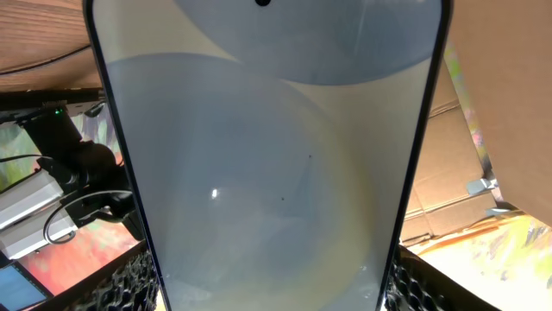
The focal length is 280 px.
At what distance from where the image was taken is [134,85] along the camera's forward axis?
0.211ft

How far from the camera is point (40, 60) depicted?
341mm

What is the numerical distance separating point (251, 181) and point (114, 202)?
455mm

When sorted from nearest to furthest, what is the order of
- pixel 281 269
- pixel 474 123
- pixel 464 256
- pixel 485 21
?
pixel 281 269
pixel 485 21
pixel 474 123
pixel 464 256

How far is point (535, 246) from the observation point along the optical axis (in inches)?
36.57

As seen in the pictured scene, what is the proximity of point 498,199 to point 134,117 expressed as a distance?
1.135m

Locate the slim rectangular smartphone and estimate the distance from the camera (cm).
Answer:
[268,173], 7.1 cm

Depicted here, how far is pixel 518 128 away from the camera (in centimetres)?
62.5

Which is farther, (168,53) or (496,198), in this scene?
(496,198)

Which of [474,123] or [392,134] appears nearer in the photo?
[392,134]

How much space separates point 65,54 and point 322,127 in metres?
0.418

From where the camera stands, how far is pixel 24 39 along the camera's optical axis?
28.9cm

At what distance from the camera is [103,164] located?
0.450m

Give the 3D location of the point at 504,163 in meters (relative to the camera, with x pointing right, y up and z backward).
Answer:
(0.617, -0.021, -0.750)

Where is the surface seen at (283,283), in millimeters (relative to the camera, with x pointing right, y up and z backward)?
(2, -39, -85)

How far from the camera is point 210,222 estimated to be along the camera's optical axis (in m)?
0.078

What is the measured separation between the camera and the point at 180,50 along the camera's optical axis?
6.1 cm

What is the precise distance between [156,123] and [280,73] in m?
0.032
